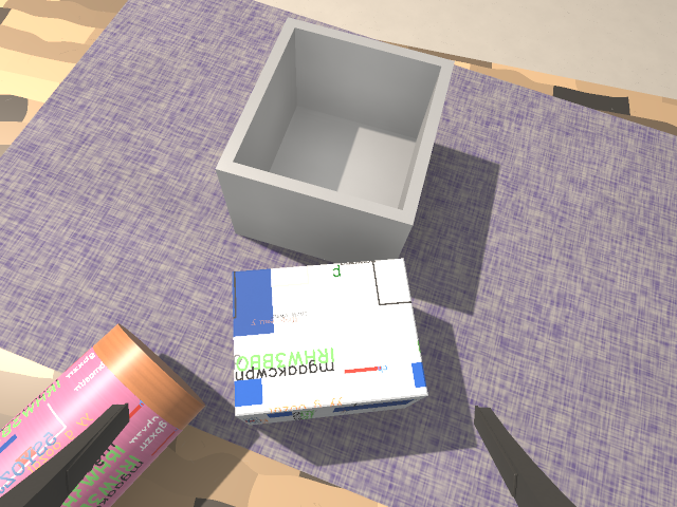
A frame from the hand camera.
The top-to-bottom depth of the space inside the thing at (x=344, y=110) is 6.8 centimeters.
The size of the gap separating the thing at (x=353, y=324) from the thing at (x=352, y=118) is 1.1 centimeters.
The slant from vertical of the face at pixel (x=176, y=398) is 40 degrees.
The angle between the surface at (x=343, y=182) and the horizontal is 0 degrees.
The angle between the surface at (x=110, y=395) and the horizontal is 7 degrees.
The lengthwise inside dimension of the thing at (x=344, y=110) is 9.9 centimeters.
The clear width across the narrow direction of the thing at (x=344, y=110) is 8.9 centimeters.
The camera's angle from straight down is 24 degrees.
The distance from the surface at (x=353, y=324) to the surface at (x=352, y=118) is 17.0 centimeters.
